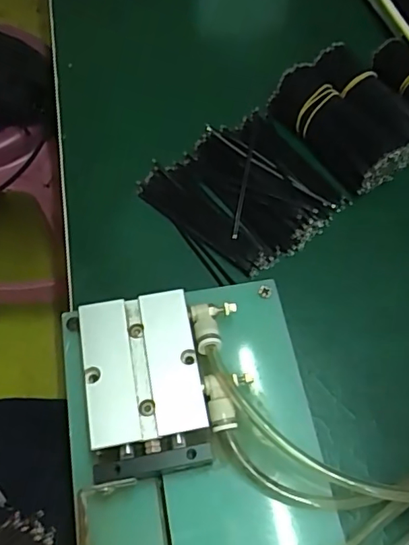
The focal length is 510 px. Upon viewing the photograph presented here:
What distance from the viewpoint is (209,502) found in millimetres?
240

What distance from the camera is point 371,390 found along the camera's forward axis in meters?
0.283

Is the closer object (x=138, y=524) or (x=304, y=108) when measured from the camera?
(x=138, y=524)

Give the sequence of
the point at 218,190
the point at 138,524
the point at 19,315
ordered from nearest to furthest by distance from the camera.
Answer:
the point at 138,524 → the point at 218,190 → the point at 19,315

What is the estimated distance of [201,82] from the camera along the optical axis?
0.668m

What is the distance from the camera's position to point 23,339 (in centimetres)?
109.1

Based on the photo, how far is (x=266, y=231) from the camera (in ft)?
1.060

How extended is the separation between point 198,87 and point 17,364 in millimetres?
684

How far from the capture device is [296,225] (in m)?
0.320

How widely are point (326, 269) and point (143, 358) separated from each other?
135 mm

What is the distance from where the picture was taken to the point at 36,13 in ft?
5.285

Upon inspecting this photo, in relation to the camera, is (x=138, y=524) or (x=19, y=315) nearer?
(x=138, y=524)

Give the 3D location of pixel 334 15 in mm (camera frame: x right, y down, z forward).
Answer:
(132, -259, 522)

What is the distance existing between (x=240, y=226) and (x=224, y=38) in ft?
1.138

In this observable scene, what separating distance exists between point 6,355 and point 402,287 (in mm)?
929

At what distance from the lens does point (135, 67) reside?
68.2cm

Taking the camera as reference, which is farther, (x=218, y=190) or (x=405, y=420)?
(x=218, y=190)

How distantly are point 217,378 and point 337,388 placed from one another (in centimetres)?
7.6

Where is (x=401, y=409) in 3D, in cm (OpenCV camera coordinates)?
(10.9, 7.6, 27.4)

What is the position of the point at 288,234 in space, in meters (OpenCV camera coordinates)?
(0.053, -0.024, 0.320)

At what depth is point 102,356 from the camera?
0.827 feet

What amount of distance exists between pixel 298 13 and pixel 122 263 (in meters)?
0.360

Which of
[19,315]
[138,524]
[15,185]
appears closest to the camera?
[138,524]
